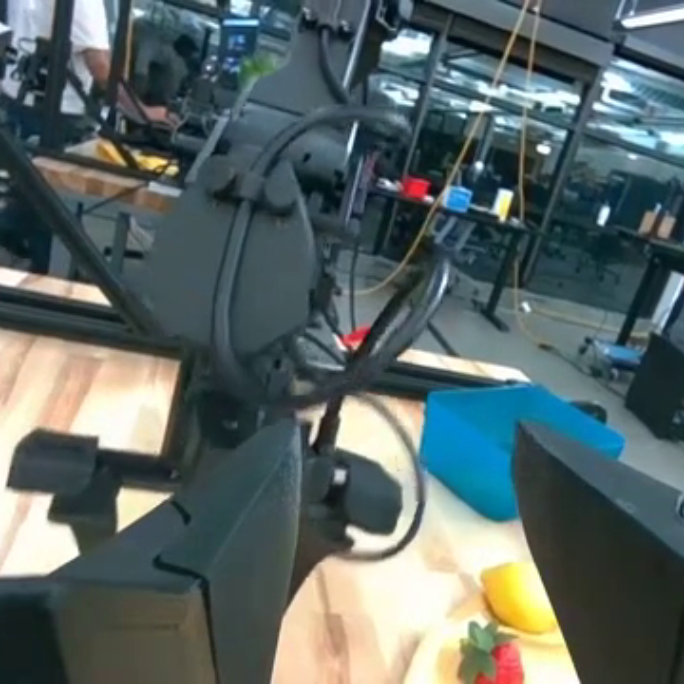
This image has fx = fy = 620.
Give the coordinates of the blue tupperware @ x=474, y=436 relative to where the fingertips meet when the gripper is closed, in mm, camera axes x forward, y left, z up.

(423, -85, -64)

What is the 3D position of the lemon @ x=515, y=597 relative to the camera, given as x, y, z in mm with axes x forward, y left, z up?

(404, -100, -169)

